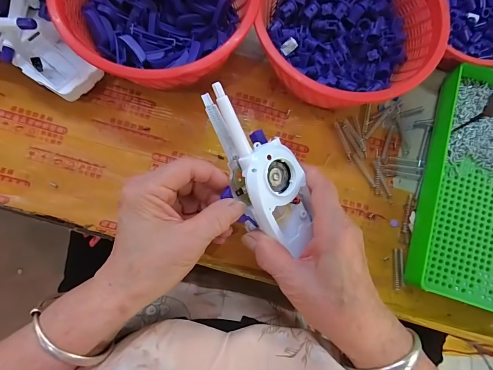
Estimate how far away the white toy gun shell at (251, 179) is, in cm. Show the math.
Opposite edges: (201, 97), (312, 224)
True size ~ 14.0 cm
Size in pixels = sqrt((312 - 201)**2 + (224 - 97)**2) = 169 px
Focal length ~ 310 px
Distance from the camera = focal length * true size / size in pixels = 310 * 14.0 / 169 = 25.7 cm
